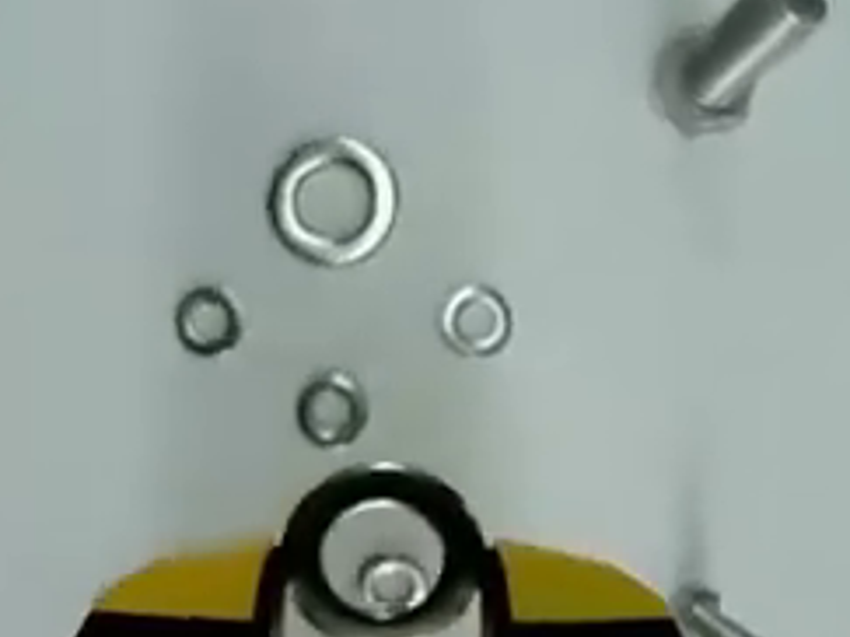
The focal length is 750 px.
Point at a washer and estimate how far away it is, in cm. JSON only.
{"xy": [323, 155], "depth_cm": 20.9}
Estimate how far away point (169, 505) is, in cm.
19.4
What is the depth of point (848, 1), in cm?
21.2
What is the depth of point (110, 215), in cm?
20.9
